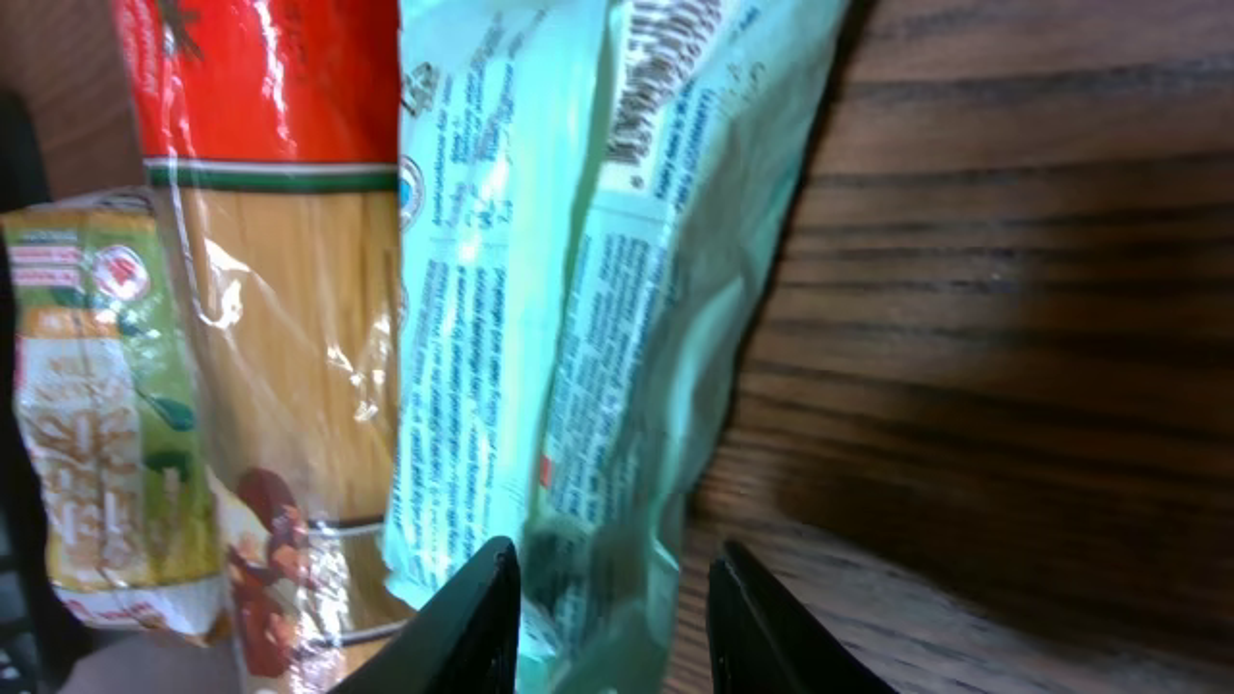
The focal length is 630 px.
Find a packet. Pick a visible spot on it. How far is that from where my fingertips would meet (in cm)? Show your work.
Where the fingertips would meet: pixel (609, 573), depth ≈ 9.5 cm
Packet: pixel (105, 392), depth ≈ 17.7 cm
Forward = object depth − fingertip depth = 17.7 − 9.5 = 8.2 cm
Right of the fingertips ≈ -14.5 cm
Down from the fingertips ≈ -2.1 cm
Straight-line distance = √(forward² + right² + down²) = √(8.2² + (-14.5)² + (-2.1)²) = 16.8 cm
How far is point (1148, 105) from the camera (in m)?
0.072
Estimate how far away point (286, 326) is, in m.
0.131
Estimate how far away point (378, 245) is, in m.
0.133
